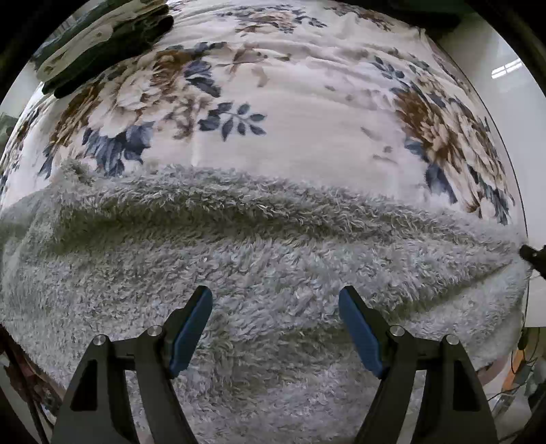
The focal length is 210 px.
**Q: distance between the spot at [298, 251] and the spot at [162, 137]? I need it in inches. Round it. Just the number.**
7

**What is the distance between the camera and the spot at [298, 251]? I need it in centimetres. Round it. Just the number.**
14

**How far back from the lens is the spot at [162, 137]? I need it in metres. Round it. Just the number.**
0.17

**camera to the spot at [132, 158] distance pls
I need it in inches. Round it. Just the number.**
6

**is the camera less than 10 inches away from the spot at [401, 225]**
yes

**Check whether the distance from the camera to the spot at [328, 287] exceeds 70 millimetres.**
yes

